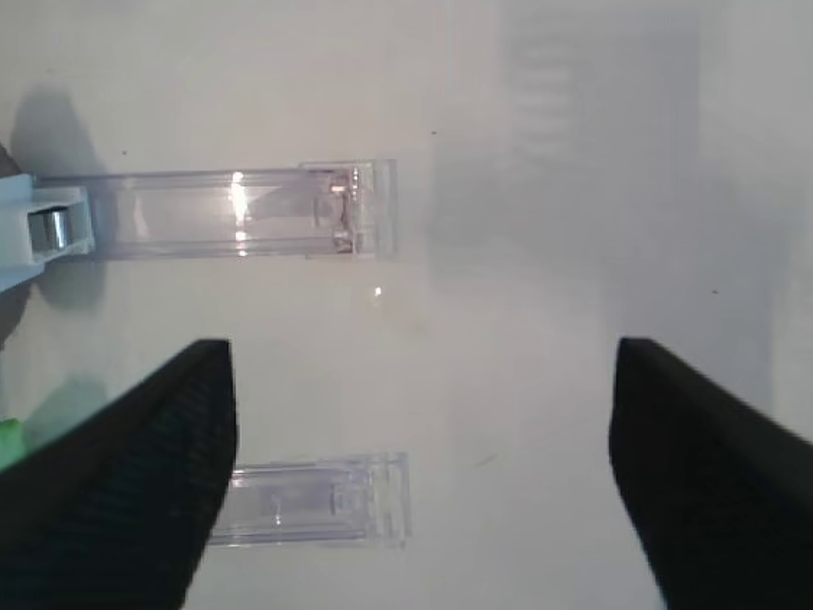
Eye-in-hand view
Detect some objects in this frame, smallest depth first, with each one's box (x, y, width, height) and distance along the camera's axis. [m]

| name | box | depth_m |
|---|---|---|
| clear plastic box | [36, 160, 359, 100] | 0.281 |
| clear plastic box | [210, 454, 201, 92] | 0.304 |

